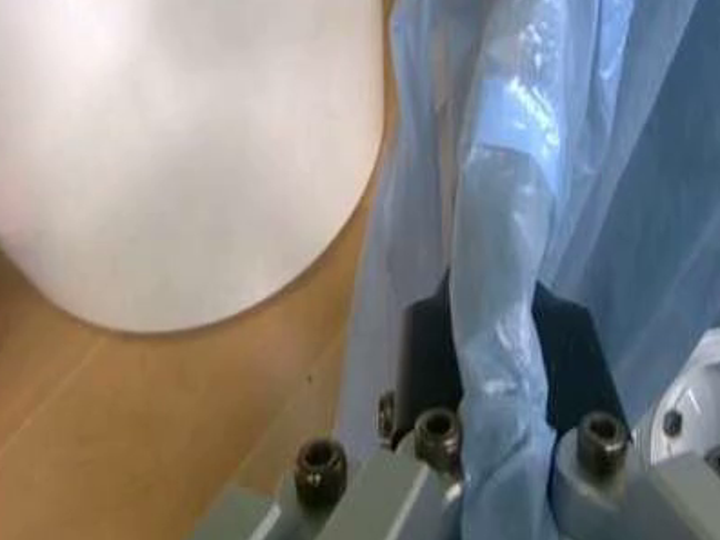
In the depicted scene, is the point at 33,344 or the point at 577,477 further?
the point at 33,344

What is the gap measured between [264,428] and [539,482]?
38.3 centimetres

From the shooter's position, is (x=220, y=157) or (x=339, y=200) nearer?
(x=220, y=157)

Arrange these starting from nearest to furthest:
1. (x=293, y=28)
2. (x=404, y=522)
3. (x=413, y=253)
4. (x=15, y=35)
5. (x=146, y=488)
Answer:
(x=404, y=522)
(x=413, y=253)
(x=15, y=35)
(x=293, y=28)
(x=146, y=488)

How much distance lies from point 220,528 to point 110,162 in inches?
12.14

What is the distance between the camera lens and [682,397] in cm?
25.7

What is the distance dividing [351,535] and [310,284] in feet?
1.399

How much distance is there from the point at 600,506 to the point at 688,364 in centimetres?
20.2

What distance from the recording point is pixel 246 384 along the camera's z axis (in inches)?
18.52

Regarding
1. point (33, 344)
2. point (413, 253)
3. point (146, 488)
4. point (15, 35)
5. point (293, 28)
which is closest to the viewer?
point (413, 253)

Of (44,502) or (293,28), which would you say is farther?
(44,502)

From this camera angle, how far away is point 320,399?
1.505ft

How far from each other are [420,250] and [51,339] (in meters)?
0.439

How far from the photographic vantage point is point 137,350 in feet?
1.612

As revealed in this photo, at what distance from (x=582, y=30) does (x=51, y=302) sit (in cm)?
50.0

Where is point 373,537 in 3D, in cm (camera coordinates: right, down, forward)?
(0.2, 2.6, 7.6)

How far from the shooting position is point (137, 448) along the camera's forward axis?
458 millimetres

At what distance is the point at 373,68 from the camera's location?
46.9 cm

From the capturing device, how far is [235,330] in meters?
0.490

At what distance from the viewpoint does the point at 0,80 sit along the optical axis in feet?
1.049

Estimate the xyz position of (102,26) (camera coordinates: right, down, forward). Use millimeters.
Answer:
(-120, -86, 301)

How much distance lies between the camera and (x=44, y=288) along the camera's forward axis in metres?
0.484

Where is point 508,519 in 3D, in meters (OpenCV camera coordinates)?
(0.023, 0.029, 0.089)
